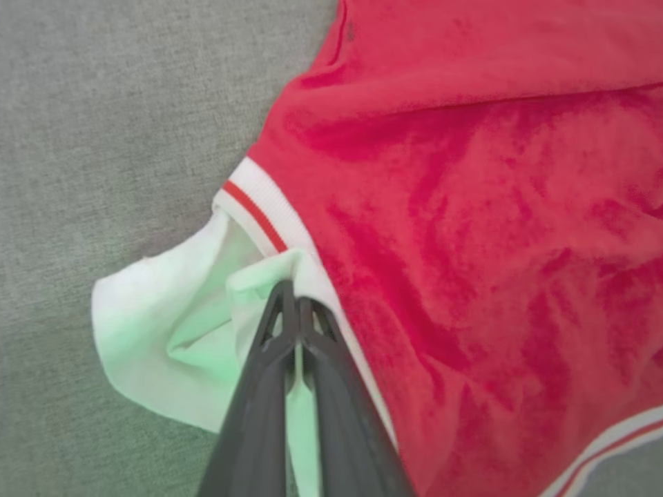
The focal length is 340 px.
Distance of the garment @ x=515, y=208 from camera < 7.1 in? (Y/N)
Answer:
Y.
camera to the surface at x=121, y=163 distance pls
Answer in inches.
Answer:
It's 4.5 in away.
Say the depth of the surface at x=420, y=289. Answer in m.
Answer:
It's 0.129 m away.
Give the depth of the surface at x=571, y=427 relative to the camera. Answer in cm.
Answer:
Roughly 13.5 cm from the viewpoint.
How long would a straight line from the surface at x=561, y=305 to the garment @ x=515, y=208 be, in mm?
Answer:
~42 mm
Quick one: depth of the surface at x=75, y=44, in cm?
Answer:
I'd estimate 11.4 cm.
